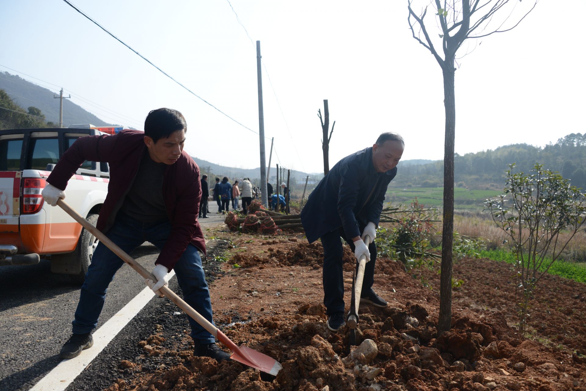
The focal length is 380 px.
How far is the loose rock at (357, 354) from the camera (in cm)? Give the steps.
Edges: (346, 366), (374, 341)
Physical size: about 24.4 cm
Size in the image = sqrt((374 - 346)^2 + (366 - 341)^2) = 38 px
Distance from the camera = focal length * physical size / size in the image = 380 * 24.4 / 38 = 244.0 cm
